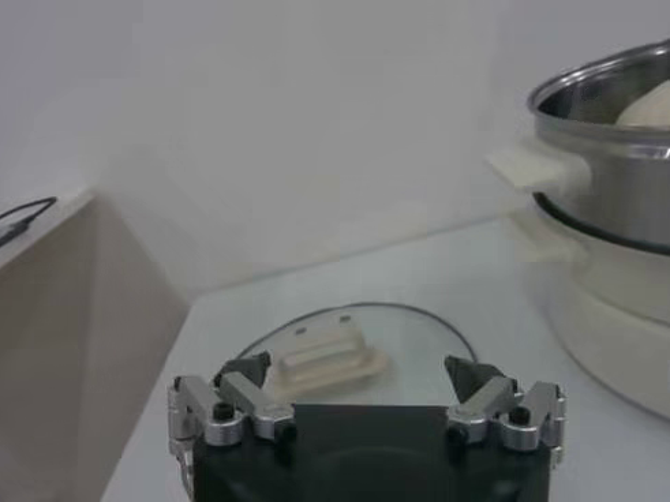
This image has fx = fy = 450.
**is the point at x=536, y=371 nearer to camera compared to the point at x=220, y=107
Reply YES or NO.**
YES

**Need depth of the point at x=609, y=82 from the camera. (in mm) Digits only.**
391

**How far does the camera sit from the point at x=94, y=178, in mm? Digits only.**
633

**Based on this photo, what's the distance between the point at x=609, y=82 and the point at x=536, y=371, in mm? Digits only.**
264

